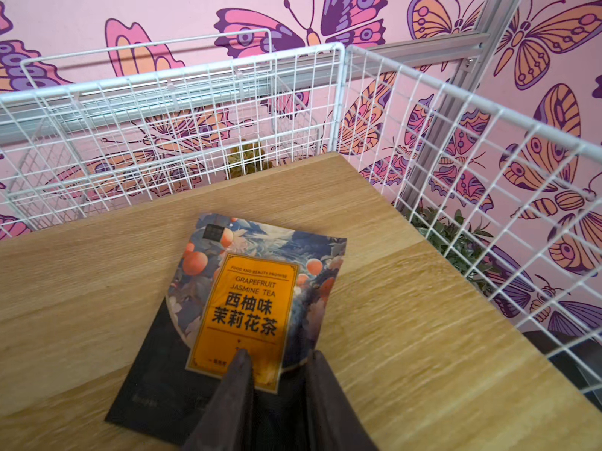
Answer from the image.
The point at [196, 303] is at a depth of 104 mm.
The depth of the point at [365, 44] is 402 mm.
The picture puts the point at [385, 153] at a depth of 589 mm.
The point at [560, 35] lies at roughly 397 mm from the camera.
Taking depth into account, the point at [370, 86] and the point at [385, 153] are 172 mm apart.
